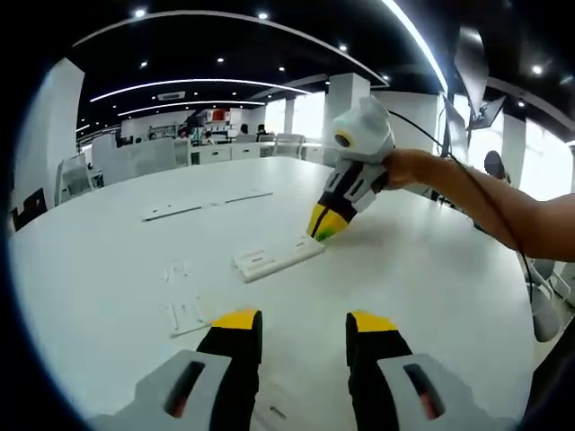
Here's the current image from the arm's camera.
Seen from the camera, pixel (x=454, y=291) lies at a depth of 16.3 centimeters.
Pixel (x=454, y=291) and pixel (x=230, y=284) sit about 25.6 centimeters from each other.
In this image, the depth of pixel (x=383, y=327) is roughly 8.1 centimeters.
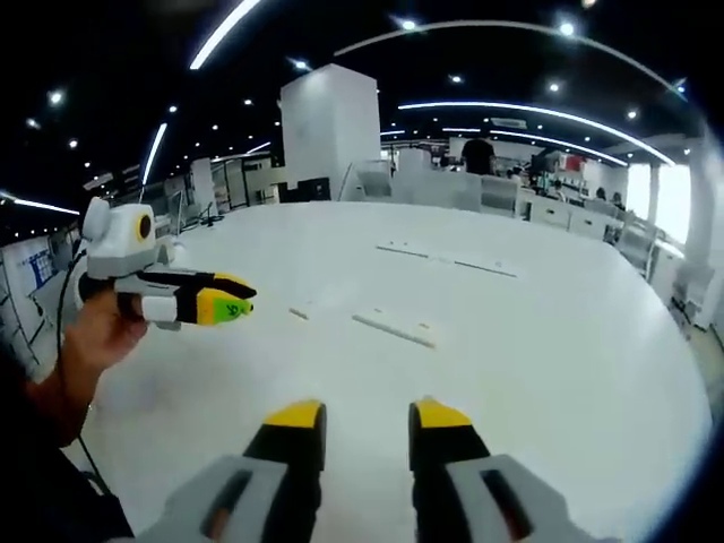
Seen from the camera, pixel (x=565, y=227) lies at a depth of 154.5 centimeters.
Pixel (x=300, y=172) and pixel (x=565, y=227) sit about 324.5 centimeters from each other.
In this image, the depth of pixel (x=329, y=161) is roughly 266.7 centimeters.
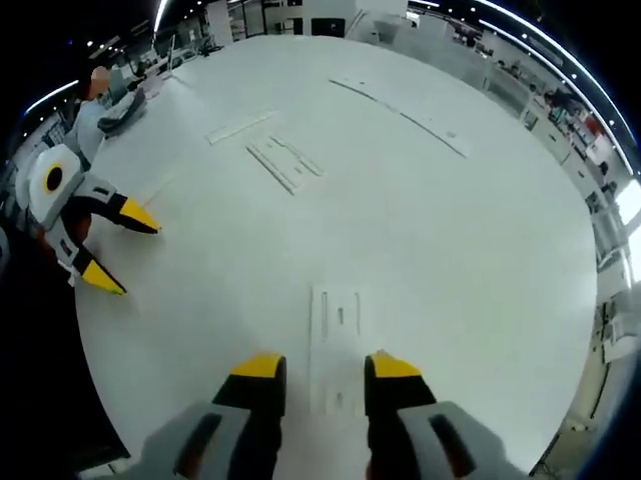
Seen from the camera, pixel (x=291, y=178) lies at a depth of 19.6 centimeters.
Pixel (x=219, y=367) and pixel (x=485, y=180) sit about 36.0 centimeters from each other.
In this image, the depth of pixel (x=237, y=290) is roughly 15.1 centimeters.
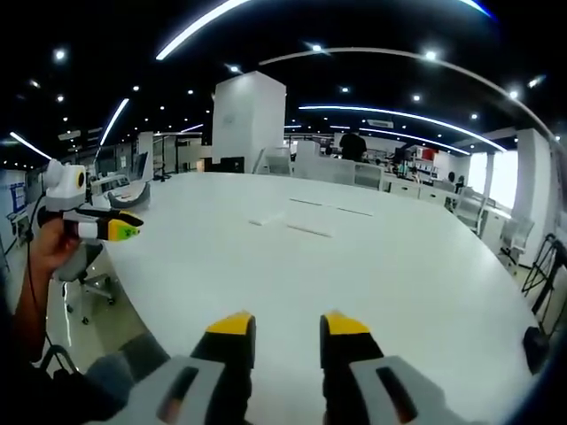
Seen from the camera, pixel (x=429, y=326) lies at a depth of 14.8 centimeters.
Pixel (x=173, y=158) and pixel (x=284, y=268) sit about 688.5 centimeters from each other.
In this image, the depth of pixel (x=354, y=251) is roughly 32.7 centimeters.
